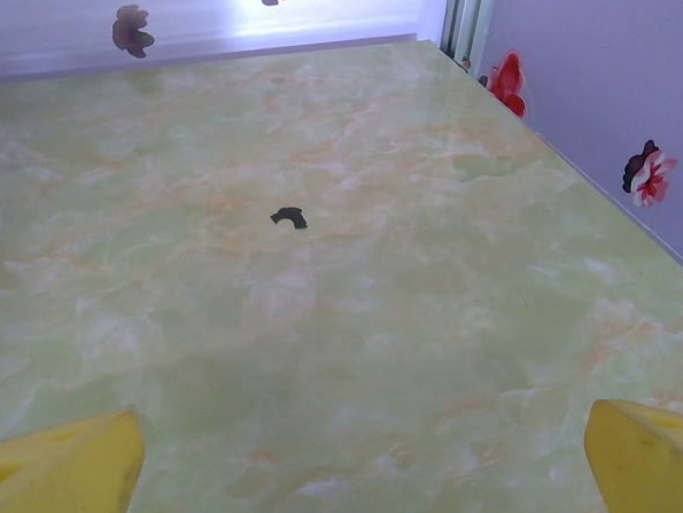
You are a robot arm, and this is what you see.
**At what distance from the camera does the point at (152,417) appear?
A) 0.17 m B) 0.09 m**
A)

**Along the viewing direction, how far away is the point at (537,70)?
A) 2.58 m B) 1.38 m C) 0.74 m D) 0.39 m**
D)

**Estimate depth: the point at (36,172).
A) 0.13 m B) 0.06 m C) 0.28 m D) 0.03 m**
C)

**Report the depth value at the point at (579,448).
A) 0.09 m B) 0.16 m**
B)

